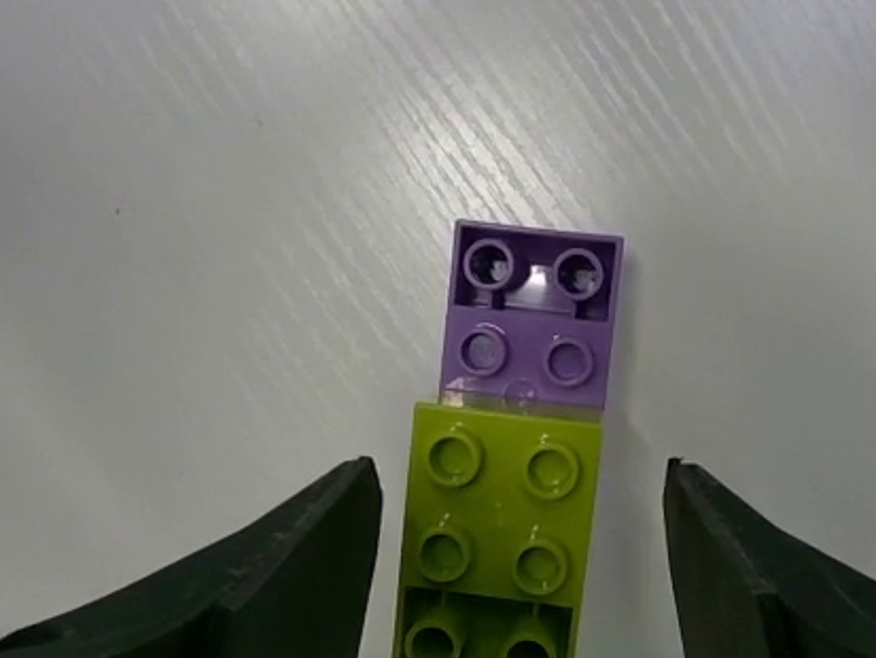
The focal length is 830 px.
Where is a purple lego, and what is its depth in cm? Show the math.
Position in the image: (533, 291)
Edges: (447, 306), (614, 323)
Size in pixels = √((614 - 447)² + (323 - 306)²) = 168 px
Physical size ≈ 3.1 cm
Distance = focal length · physical size / size in pixels = 830 · 3.1 / 168 = 15.3 cm
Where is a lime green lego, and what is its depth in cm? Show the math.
Position in the image: (499, 476)
Edges: (404, 531), (587, 554)
Size in pixels = √((587 - 404)² + (554 - 531)²) = 184 px
Physical size ≈ 3.1 cm
Distance = focal length · physical size / size in pixels = 830 · 3.1 / 184 = 14.0 cm
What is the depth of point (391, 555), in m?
0.182
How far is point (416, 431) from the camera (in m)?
0.139
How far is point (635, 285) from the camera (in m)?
0.171
